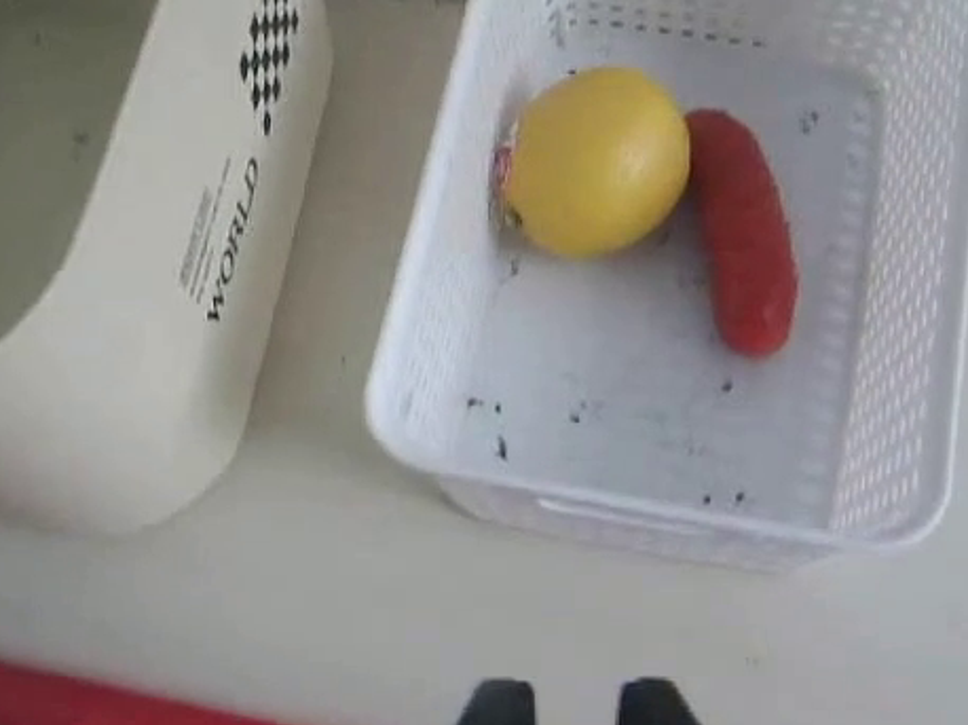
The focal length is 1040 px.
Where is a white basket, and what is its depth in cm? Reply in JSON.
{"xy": [681, 277], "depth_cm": 36.2}
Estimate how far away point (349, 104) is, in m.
0.39
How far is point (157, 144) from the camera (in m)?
0.24
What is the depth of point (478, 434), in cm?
34.8
